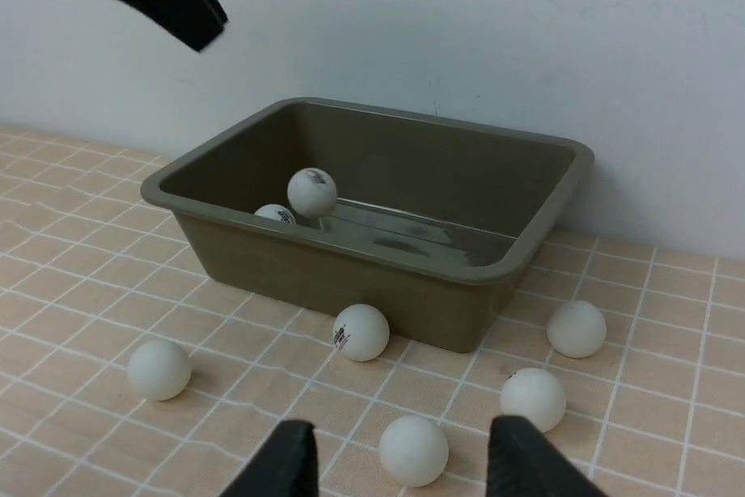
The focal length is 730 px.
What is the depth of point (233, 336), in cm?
55.6
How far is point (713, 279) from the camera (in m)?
0.60
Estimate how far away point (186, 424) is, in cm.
48.2
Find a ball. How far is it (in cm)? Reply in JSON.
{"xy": [414, 444], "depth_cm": 41.4}
